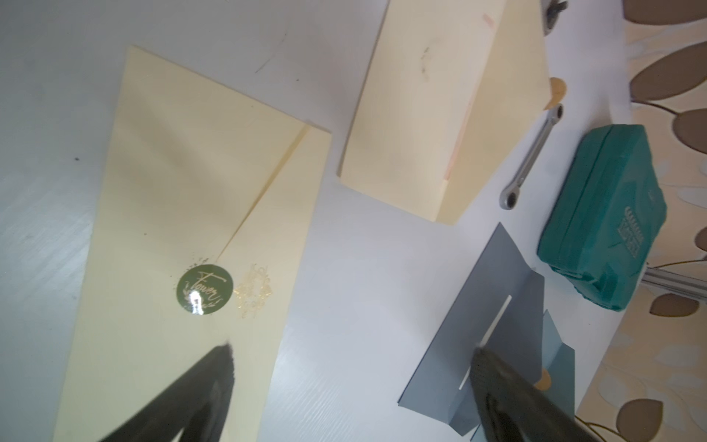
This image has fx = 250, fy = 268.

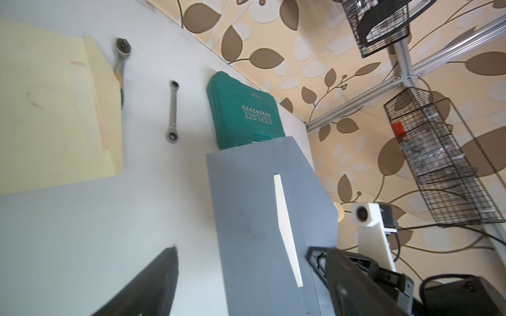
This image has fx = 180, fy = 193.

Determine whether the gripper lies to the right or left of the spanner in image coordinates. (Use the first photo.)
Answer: Left
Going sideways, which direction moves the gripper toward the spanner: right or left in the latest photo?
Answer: Left
